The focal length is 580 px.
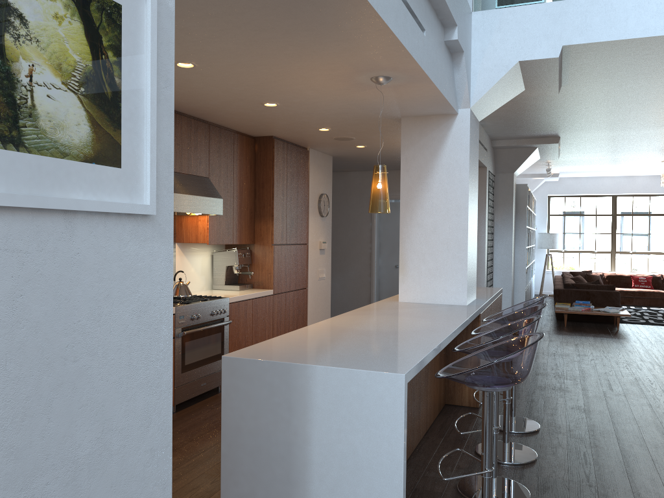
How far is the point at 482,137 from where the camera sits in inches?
316

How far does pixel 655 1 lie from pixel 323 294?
4.71 m

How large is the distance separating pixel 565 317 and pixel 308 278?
482 centimetres

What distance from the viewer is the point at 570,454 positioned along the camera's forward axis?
12.6 ft

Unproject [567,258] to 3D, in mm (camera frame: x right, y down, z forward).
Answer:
(6097, 243, 14875)

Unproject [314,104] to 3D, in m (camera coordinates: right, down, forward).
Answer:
(-0.14, -1.17, 4.62)

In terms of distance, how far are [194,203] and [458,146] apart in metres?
2.31

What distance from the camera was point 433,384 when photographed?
4436 mm

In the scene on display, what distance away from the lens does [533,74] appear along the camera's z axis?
511 cm

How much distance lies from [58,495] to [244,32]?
2537 mm

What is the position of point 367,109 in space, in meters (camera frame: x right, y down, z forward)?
(0.30, -1.16, 4.79)

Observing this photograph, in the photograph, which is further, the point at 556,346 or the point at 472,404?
the point at 556,346

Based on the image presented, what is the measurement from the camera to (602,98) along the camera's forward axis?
635 cm

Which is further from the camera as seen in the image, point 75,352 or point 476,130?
point 476,130

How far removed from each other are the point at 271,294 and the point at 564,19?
12.3ft

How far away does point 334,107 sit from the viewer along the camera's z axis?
4.73m

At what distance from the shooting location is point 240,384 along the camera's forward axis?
8.94 feet

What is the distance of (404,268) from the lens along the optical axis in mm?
5116

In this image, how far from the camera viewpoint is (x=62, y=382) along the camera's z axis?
1.02m

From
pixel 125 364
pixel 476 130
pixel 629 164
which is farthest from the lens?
pixel 629 164

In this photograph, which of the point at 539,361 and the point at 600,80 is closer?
the point at 600,80

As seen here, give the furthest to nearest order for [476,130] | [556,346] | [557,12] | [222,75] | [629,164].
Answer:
[629,164] > [556,346] > [476,130] > [557,12] > [222,75]

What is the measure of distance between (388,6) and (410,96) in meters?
1.47
